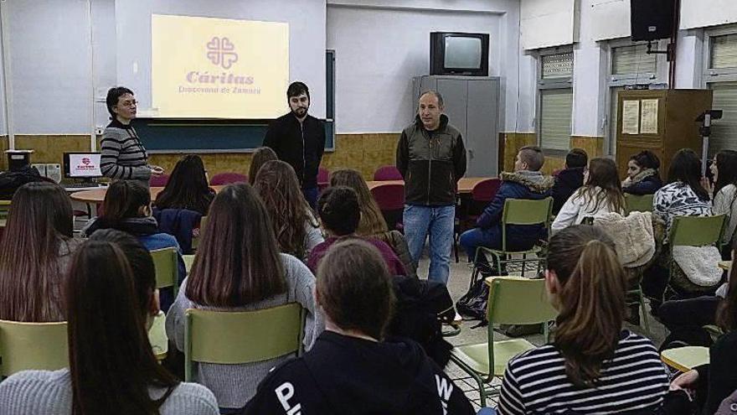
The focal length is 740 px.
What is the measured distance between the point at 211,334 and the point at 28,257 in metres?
0.66

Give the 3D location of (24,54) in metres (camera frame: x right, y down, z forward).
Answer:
(-3.85, -1.71, 8.23)

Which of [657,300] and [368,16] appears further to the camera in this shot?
[368,16]

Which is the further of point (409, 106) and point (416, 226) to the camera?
point (409, 106)

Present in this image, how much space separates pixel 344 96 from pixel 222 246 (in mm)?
7269

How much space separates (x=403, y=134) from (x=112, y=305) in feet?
12.4

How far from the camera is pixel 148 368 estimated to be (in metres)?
1.44

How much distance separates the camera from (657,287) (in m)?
4.96

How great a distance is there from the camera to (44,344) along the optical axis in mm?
2189

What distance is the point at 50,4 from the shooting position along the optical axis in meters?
8.26

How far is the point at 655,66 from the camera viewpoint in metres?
7.86

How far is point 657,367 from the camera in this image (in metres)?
1.84

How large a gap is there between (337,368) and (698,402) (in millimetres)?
1298

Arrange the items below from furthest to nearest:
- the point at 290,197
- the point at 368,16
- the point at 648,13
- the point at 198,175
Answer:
1. the point at 368,16
2. the point at 648,13
3. the point at 198,175
4. the point at 290,197

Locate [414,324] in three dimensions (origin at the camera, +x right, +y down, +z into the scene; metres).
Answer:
(0.15, 0.36, 2.30)

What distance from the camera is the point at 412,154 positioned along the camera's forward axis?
16.5 ft

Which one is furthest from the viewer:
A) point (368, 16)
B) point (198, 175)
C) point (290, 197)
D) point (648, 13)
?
point (368, 16)

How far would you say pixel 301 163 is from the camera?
5273 millimetres

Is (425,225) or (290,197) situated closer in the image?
(290,197)

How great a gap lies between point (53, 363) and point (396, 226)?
15.4 feet

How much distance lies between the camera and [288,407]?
1.51 m

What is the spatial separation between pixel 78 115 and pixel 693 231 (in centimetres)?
680

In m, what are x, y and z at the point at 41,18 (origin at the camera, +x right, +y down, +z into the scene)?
(-3.67, -2.11, 8.24)
